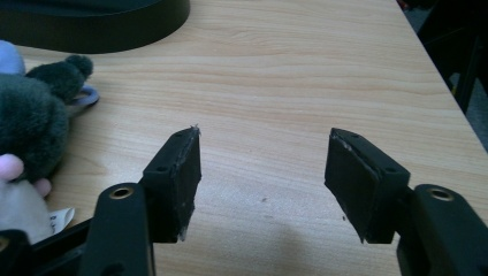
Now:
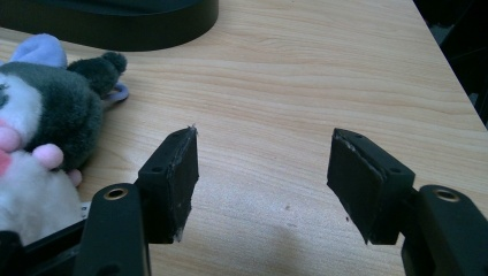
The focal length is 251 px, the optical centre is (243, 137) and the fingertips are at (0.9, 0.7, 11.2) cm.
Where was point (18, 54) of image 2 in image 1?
out of view
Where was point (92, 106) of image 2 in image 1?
[54, 112]
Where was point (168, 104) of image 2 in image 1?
[140, 104]
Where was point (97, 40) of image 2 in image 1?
[60, 44]
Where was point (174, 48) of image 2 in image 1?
[145, 47]
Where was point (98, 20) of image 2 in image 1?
[59, 22]
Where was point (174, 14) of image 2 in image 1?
[141, 12]
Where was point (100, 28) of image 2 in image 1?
[63, 31]
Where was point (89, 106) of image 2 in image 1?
[50, 112]
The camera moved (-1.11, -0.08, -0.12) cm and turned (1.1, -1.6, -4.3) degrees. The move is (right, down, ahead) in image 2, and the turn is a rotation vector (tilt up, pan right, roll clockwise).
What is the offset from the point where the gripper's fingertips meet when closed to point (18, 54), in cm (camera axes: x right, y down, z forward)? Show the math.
Same point in image 1: out of view, so can't triangulate
Estimated depth ≈ 12.3 cm
Right of the camera = (x - centre x) × depth / focal length = (18 - 243) × 12.3 / 251 = -11.0 cm
Down from the camera = (y - centre y) × depth / focal length = (54 - 137) × 12.3 / 251 = -4.1 cm
From the fingertips = (right, down, depth) - fingertips = (-11.0, -4.1, 12.3) - (0.9, 0.7, 11.2) = (-11.9, -4.8, 1.1) cm
Between the fingers? no
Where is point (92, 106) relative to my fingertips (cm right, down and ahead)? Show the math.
Same point in image 1: (54, 112)
Lens distortion: small
Corrected for the turn = (54, 112) rotated by (-1.1, 1.6, 4.3) degrees = (67, 104)
Disparity in x = 67 - 92 = -25 px
Pixels from centre = 67 - 243 = -176 px
Depth = (focal length × move right - pixels from centre × move ahead) / disparity = (251 × (-1.11) - (-176) × (-0.12)) / (-25) = (-278.61 - 21.12) / (-25) = -299.73 / (-25) = 12.0 cm
Right of the camera = (x - centre x) × depth / focal length = (92 - 243) × 12.0 / 251 = -7.2 cm
Down from the camera = (y - centre y) × depth / focal length = (106 - 137) × 12.0 / 251 = -1.5 cm
From the fingertips = (right, down, depth) - fingertips = (-7.2, -1.5, 12.0) - (0.9, 0.7, 11.2) = (-8.1, -2.2, 0.8) cm
Between the fingers? no
